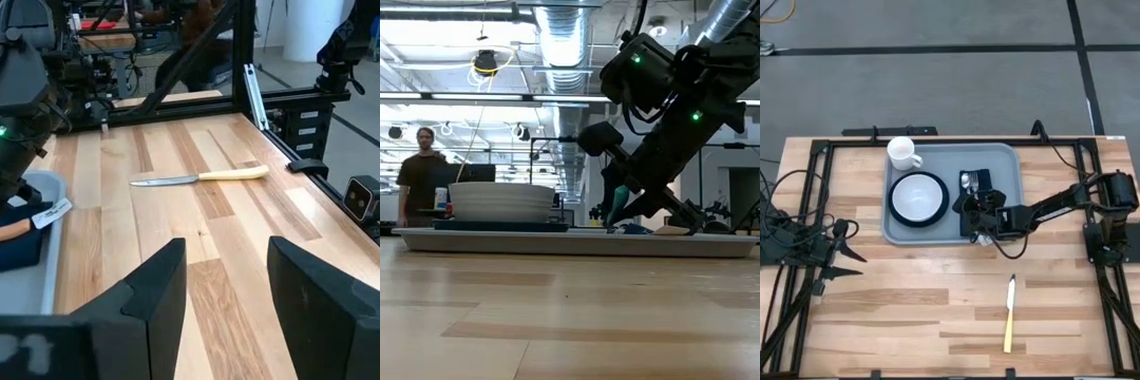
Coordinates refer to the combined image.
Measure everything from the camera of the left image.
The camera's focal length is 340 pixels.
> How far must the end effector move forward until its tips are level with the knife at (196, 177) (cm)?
42.2 centimetres.
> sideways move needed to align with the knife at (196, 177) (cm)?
Left: 1.4 centimetres.
